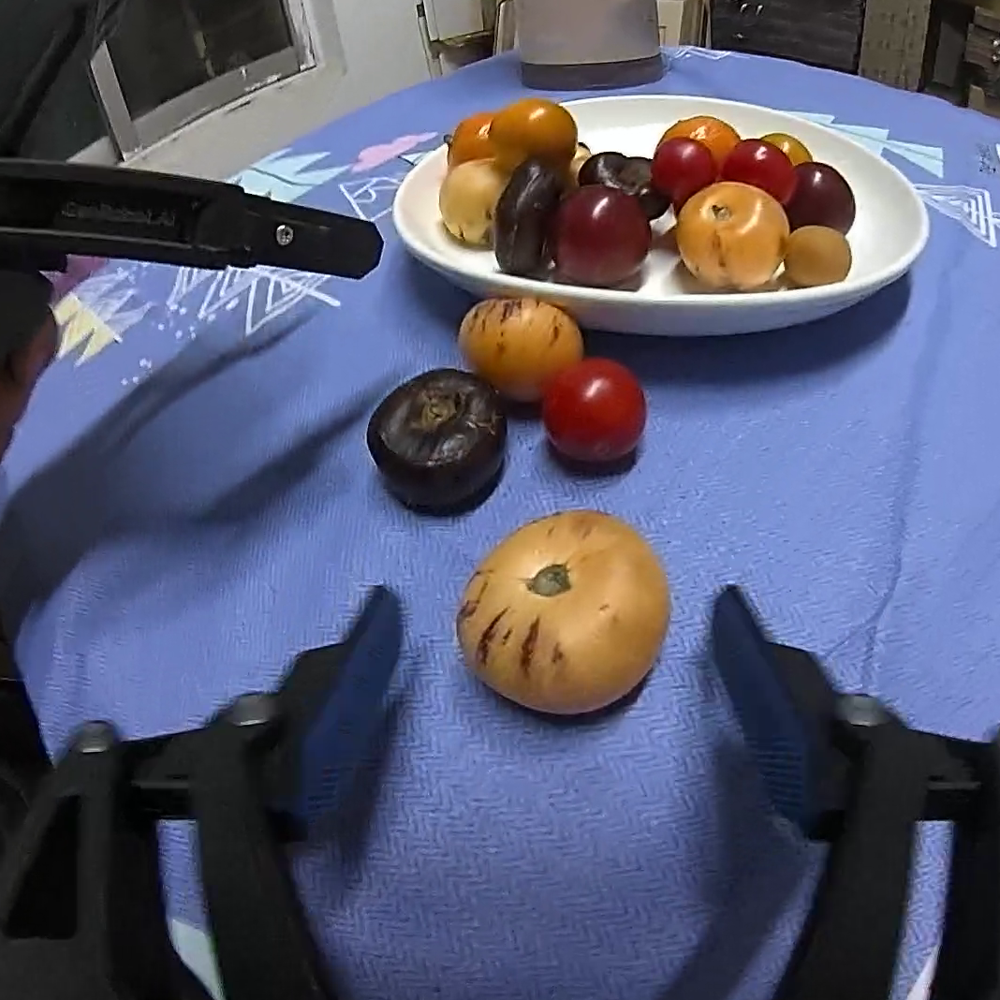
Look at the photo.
[request] Seen from the wrist camera, is moving the streaked yellow fruit at (x=564, y=611) toward the white round plate at (x=891, y=263) a move to the right or to the left?
[reply] right
[request] The streaked yellow fruit at (x=564, y=611) stays where it is. Does the white round plate at (x=891, y=263) need to move up or down in the image to get there?
[reply] down
[request] Suppose the streaked yellow fruit at (x=564, y=611) doesn't move. Would the white round plate at (x=891, y=263) have to travel farther from the camera or closer to the camera to reach it?
[reply] closer
[request] Does the streaked yellow fruit at (x=564, y=611) have a width above 20 millimetres?
[reply] yes
